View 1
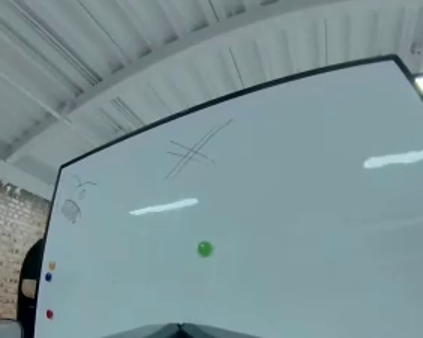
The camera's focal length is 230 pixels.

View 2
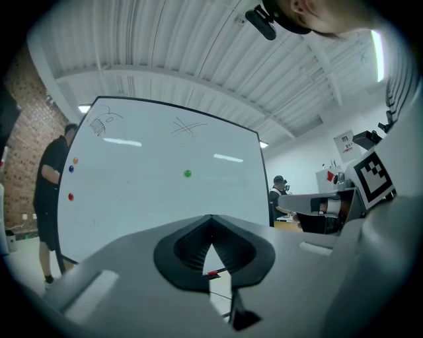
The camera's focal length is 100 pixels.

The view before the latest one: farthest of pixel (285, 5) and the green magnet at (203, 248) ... pixel (285, 5)
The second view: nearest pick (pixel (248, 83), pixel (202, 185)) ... pixel (202, 185)
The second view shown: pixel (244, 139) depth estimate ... 2 ft
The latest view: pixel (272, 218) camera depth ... 2 ft
